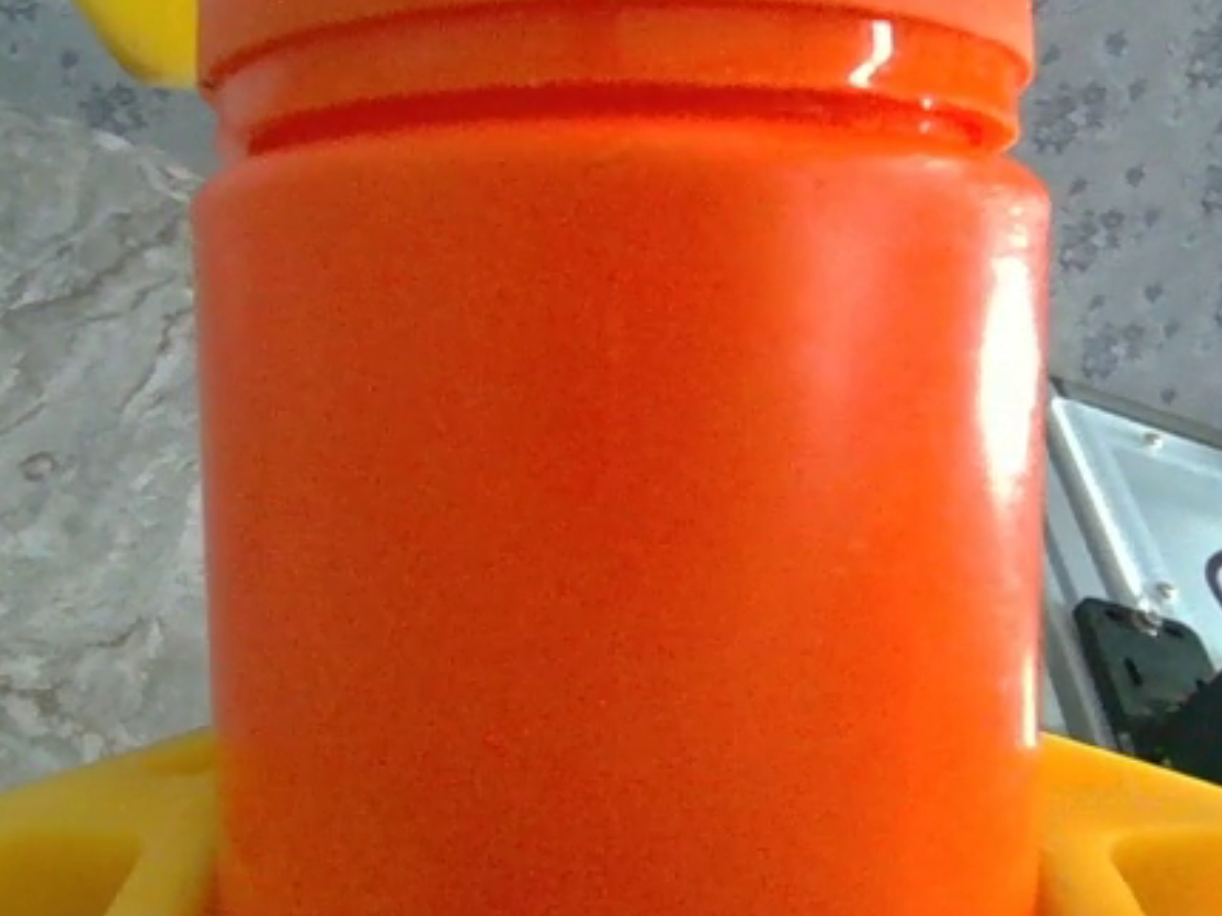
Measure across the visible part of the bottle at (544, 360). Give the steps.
Actual size: about 4.5 cm
Endpoints: (202, 360), (1041, 360)
Size in pixels = 1041 - 202 = 839 px
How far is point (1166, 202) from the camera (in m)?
0.667
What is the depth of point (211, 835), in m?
0.066
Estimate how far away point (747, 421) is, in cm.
4.9
